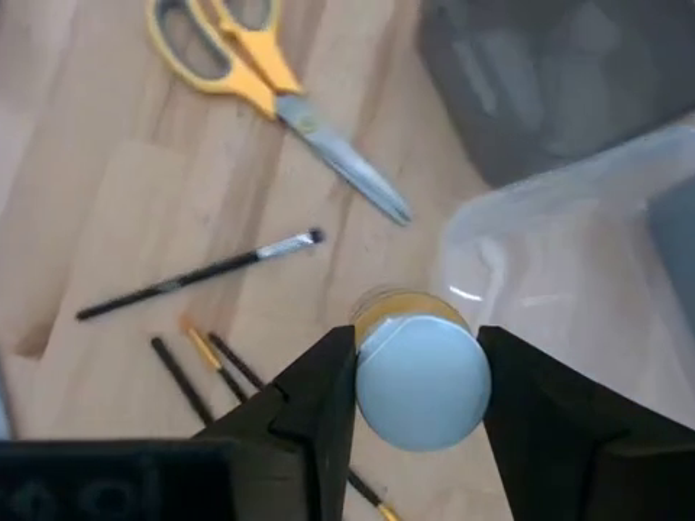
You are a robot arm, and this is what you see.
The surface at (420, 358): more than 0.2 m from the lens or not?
nope
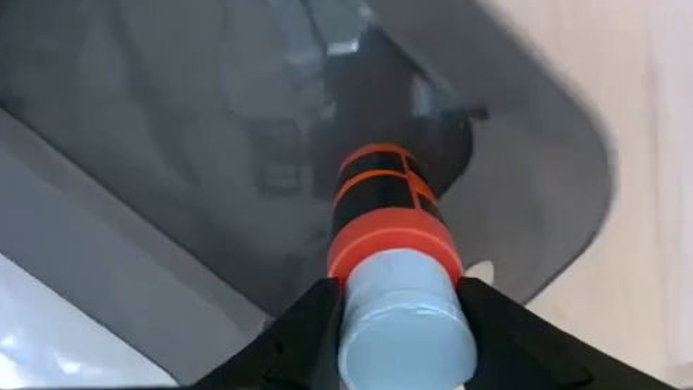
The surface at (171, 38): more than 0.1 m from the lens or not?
yep
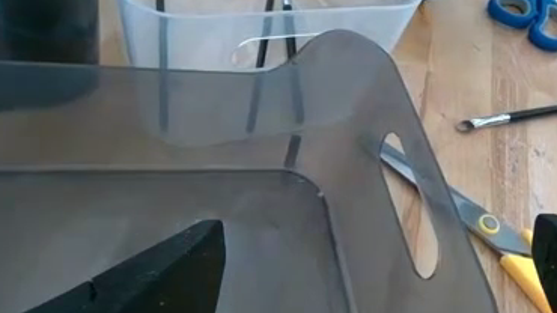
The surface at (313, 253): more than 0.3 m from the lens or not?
nope
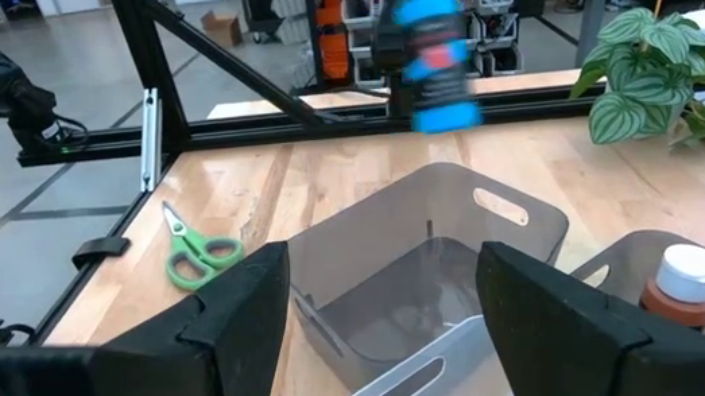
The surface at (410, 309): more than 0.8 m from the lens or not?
nope
